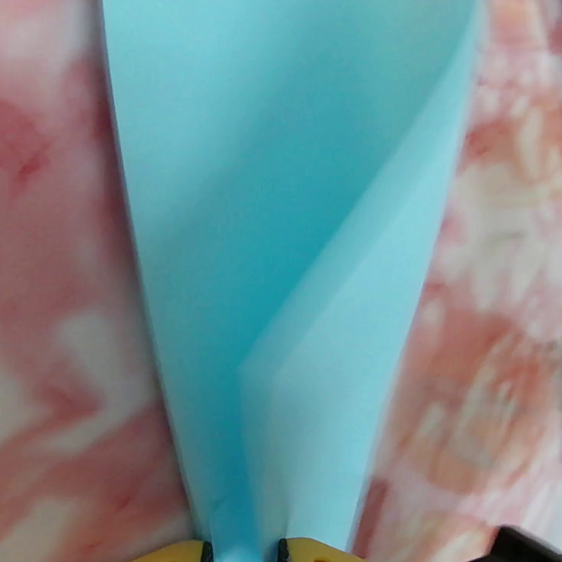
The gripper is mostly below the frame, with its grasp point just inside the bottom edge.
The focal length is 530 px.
[request] For the hand to aim right at the partly light-blue paper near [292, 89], up or down according to its camera?
A. up B. down
[reply] A. up
[request] Check whether the partly light-blue paper lies right of the TCP.
A. No B. Yes
[reply] B. Yes
[request] how much further forward from the gripper tips to the partly light-blue paper
A. 0.134 meters B. 0.256 meters C. 0.037 meters D. 0.070 meters
[reply] C. 0.037 meters
